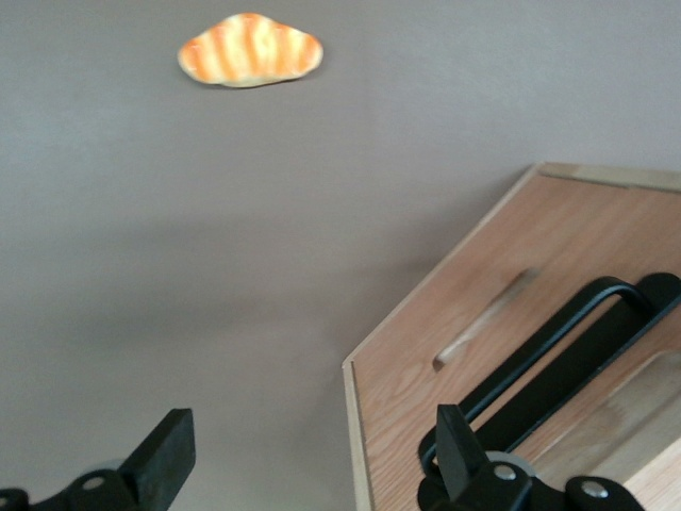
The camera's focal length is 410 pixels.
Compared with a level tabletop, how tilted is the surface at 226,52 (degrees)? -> 7°
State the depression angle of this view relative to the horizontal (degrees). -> 74°
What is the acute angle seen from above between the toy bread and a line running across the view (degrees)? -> 1°
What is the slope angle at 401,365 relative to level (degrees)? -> 90°
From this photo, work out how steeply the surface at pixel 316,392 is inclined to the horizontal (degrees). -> 0°
